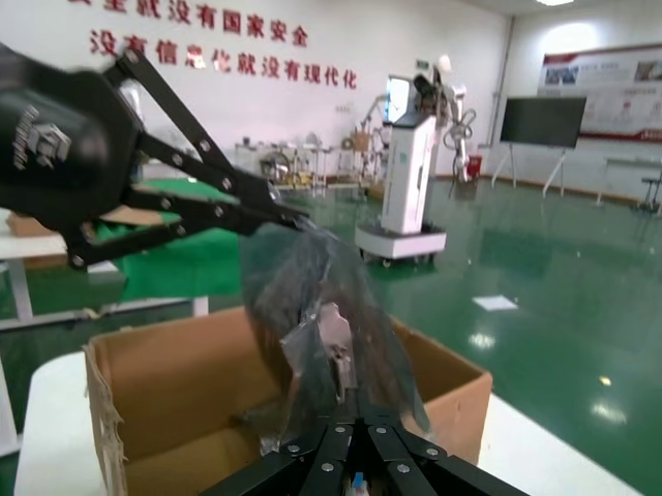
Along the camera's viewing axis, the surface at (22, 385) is 1.64 metres out.
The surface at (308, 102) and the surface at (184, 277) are 5.68 metres apart.
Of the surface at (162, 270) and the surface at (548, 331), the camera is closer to the surface at (162, 270).
